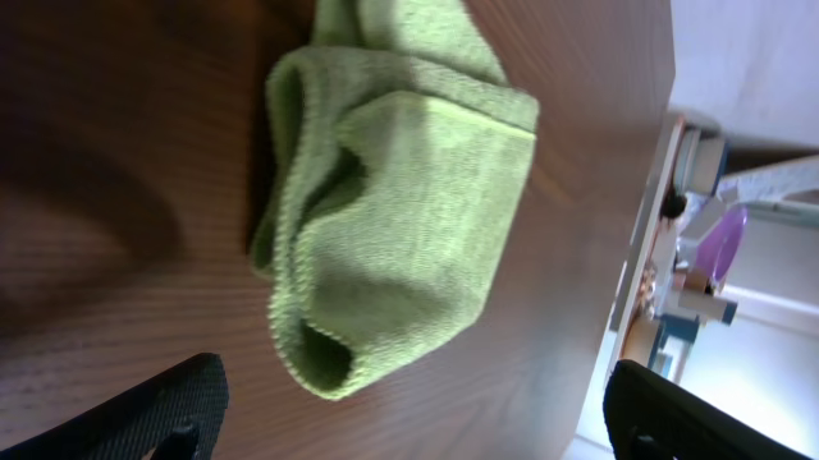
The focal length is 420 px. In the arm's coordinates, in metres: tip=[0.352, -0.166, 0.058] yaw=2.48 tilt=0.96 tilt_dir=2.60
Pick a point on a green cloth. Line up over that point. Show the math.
Green cloth: at (402, 120)
Where the gripper would land: (306, 328)
Offset right in the image ≈ 0.046 m
Offset up in the image ≈ 0.052 m
Image right, in the arm's axes = (cos(yaw), sin(yaw)) = (cos(2.48), sin(2.48)) = (-0.789, 0.614)
Image up, in the arm's axes = (-sin(yaw), cos(yaw)) = (-0.614, -0.789)
Move = offset right × image right + offset up × image up = 0.046 × (-0.789, 0.614) + 0.052 × (-0.614, -0.789) = (-0.068, -0.013) m
Target = tip + move = (0.352, -0.166) + (-0.068, -0.013) = (0.284, -0.179) m
Distance to move = √((-0.068)² + (-0.013)²) = 0.069 m
Lined up before moving (within 0.02 m)? 0.069 ≥ 0.02, so no
